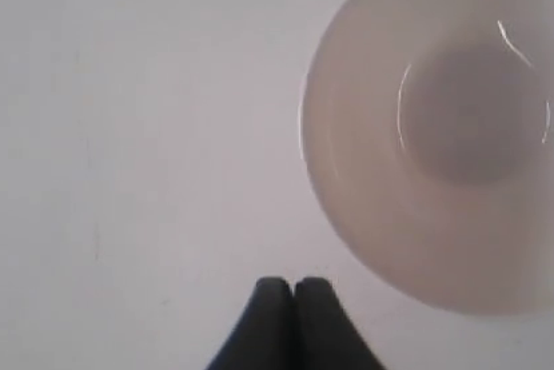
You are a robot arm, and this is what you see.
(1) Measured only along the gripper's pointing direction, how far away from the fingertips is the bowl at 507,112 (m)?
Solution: 0.130 metres more.
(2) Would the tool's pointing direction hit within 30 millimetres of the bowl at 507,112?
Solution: No.
